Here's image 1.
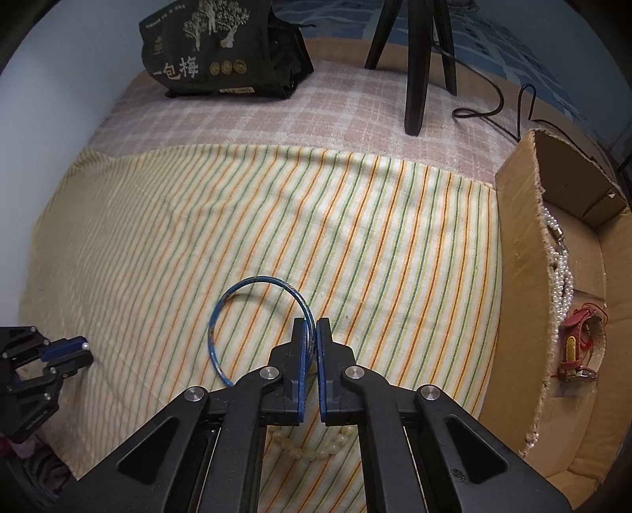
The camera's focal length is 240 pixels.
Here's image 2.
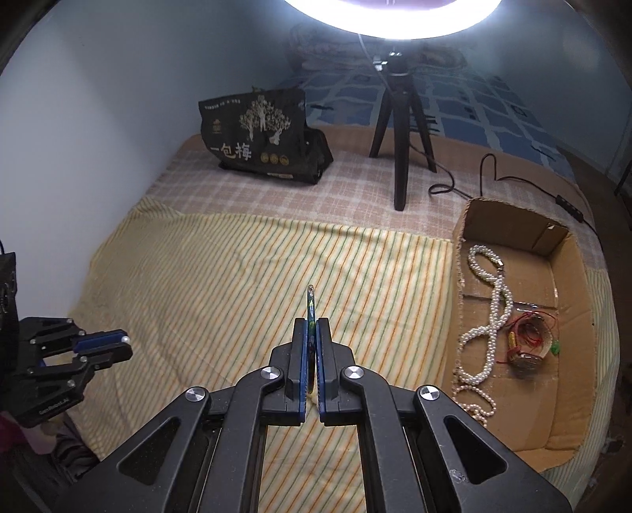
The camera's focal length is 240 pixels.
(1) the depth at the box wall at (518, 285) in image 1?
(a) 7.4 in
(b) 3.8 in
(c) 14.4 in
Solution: b
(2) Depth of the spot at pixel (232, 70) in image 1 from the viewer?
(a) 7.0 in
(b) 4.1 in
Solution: a
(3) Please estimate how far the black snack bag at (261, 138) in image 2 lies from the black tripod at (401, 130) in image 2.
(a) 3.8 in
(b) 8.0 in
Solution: b
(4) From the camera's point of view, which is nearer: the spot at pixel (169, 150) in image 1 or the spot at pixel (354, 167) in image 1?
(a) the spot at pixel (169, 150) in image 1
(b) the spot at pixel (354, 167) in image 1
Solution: b
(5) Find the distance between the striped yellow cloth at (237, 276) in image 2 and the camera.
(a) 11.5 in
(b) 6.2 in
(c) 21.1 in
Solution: a
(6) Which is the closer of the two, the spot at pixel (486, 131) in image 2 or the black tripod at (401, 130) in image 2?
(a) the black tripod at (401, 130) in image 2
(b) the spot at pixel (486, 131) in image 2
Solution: a
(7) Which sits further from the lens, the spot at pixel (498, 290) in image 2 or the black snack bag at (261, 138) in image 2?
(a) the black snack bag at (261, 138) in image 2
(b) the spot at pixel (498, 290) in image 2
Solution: a
